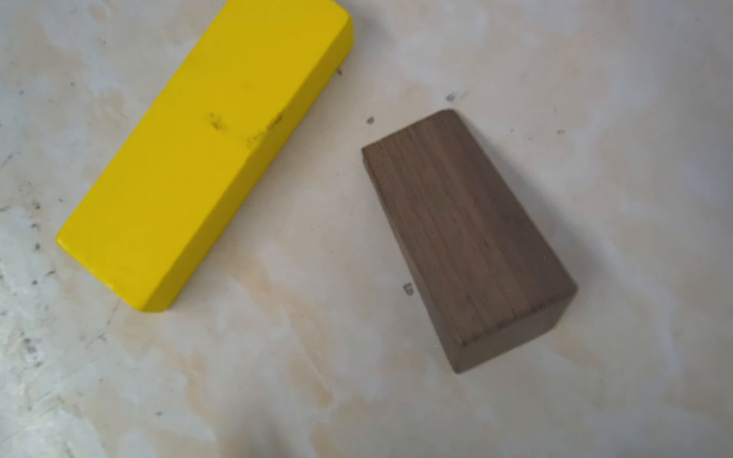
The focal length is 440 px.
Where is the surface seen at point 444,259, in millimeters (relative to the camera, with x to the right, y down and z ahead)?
(20, 8, 111)

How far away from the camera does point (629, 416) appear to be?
12.2 centimetres

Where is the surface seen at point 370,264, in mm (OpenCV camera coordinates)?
(1, 10, 129)

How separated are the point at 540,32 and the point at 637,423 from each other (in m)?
0.110

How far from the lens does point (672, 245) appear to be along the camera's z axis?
0.130 meters

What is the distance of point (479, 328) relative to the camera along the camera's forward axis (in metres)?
0.104

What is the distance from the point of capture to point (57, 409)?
0.122 meters

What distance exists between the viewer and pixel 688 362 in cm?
12.4

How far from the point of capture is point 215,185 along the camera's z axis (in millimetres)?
116

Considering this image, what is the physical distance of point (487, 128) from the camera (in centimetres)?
13.6

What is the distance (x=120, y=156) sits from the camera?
11.7 cm

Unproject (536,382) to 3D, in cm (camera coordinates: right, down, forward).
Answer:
(4.8, 4.1, 12.3)

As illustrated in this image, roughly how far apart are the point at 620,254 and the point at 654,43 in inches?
2.47

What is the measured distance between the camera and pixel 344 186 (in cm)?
13.3

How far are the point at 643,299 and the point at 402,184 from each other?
0.075 m

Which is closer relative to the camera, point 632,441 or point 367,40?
point 632,441

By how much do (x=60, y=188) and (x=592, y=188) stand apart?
163 millimetres

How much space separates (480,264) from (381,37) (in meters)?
0.075

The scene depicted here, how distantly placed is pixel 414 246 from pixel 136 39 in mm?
110

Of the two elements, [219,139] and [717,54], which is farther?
[717,54]
